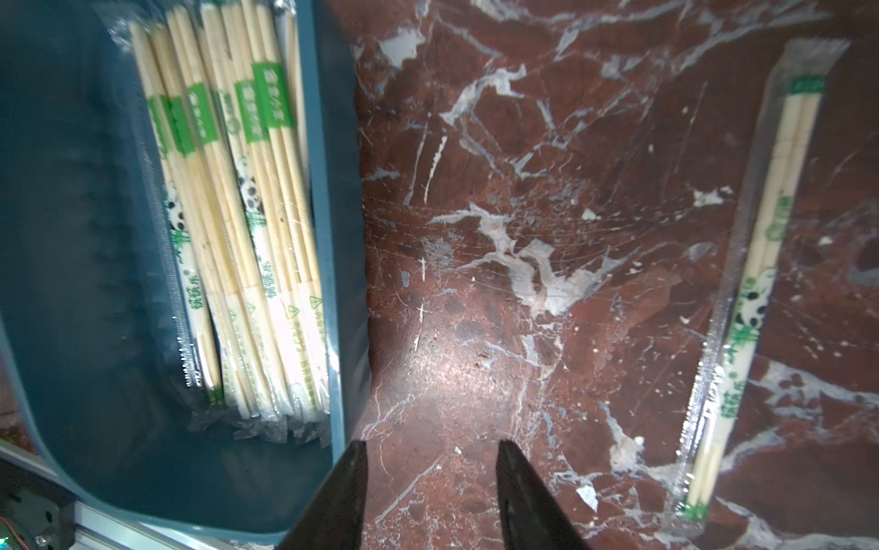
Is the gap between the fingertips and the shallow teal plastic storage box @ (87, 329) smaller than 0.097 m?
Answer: No.
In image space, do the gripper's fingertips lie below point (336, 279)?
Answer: Yes.
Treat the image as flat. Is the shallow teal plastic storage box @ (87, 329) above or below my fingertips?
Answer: Above.
